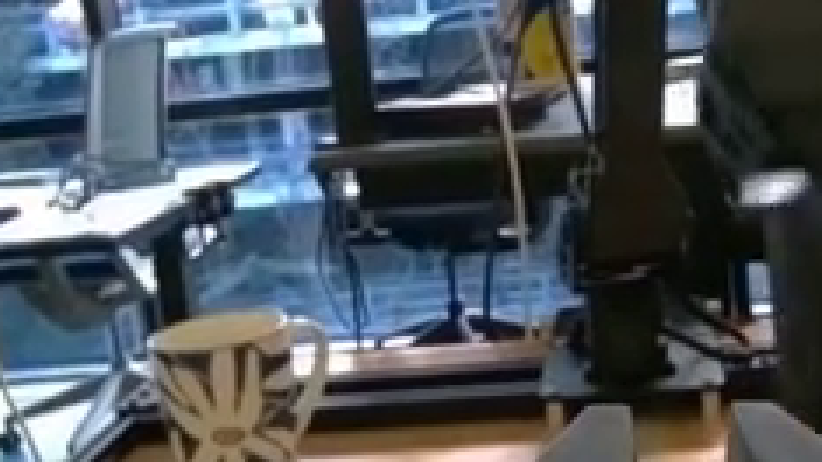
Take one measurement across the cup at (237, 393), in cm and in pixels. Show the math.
Actual size ≈ 10.6 cm
Endpoints: (150, 364), (309, 417)
Apparent size = sqrt((309 - 150)^2 + (417 - 364)^2) = 168 px
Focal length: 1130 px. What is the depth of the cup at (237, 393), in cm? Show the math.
Depth = focal length * actual size / apparent size = 1130 * 10.6 / 168 = 71.3 cm
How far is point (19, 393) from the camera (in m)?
3.264
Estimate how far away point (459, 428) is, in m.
0.789
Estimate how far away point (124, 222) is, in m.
2.073
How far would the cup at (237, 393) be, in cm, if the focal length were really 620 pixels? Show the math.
Depth = focal length * actual size / apparent size = 620 * 10.6 / 168 = 39.1 cm
